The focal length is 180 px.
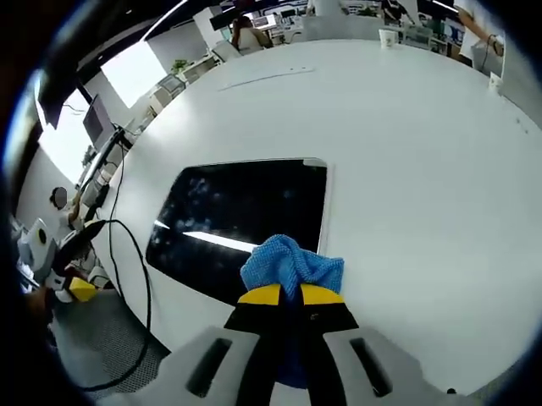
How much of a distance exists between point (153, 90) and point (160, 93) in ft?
2.848

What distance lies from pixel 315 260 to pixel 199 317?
0.128 meters

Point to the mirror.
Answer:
(245, 222)

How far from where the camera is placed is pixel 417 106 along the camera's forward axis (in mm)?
197

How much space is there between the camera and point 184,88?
7.220ft

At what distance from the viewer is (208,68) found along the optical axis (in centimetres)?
270.0

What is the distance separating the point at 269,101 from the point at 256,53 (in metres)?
0.793

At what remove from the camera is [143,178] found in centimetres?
31.2

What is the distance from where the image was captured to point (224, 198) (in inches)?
7.60

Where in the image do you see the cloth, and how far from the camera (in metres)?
(291,265), 0.112 metres

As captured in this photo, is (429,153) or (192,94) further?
(192,94)

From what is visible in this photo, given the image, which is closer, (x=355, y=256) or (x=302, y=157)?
(x=355, y=256)

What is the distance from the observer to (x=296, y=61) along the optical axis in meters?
0.428

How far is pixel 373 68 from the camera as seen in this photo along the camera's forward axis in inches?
11.78

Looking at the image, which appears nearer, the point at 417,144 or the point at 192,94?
the point at 417,144

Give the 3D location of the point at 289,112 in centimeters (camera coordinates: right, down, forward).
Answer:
(1.1, -14.8, 25.6)

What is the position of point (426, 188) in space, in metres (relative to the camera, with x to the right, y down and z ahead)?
(0.146, -0.018, 0.136)

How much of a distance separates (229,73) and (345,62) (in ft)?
1.610

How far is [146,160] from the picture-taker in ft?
1.195
